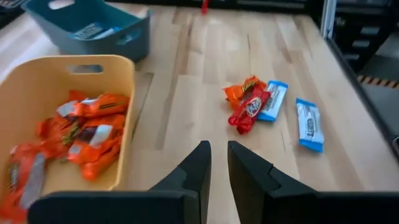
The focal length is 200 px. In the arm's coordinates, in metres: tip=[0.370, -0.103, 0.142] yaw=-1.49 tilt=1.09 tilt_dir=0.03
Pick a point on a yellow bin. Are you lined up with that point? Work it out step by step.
Yellow bin: pixel (94, 62)
Going straight down, the gripper lands at: (199, 221)
Offset right in the image ≈ -0.147 m
Offset up in the image ≈ 0.169 m
Image right, in the arm's axes = (cos(yaw), sin(yaw)) = (cos(-1.49), sin(-1.49)) = (0.081, -0.997)
Image up, in the arm's axes = (-sin(yaw), cos(yaw)) = (0.997, 0.081)
Move = offset right · image right + offset up · image up = -0.147 · (0.081, -0.997) + 0.169 · (0.997, 0.081) = (0.157, 0.160) m
Goal = tip + move = (0.370, -0.103) + (0.157, 0.160) = (0.527, 0.057) m
Length of the move = √(0.157² + 0.160²) = 0.224 m
Lined up (within 0.02 m)? 0.224 ≥ 0.02, so no
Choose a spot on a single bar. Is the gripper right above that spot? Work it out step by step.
Single bar: pixel (310, 125)
Going straight down, the gripper lands at: (199, 221)
Offset right in the image ≈ 0.154 m
Offset up in the image ≈ 0.118 m
Image right, in the arm's axes = (cos(yaw), sin(yaw)) = (cos(-1.49), sin(-1.49)) = (0.081, -0.997)
Image up, in the arm's axes = (-sin(yaw), cos(yaw)) = (0.997, 0.081)
Move = offset right · image right + offset up · image up = 0.154 · (0.081, -0.997) + 0.118 · (0.997, 0.081) = (0.130, -0.144) m
Goal = tip + move = (0.370, -0.103) + (0.130, -0.144) = (0.500, -0.247) m
Length of the move = √(0.130² + (-0.144)²) = 0.194 m
Lined up (within 0.02 m)? 0.194 ≥ 0.02, so no
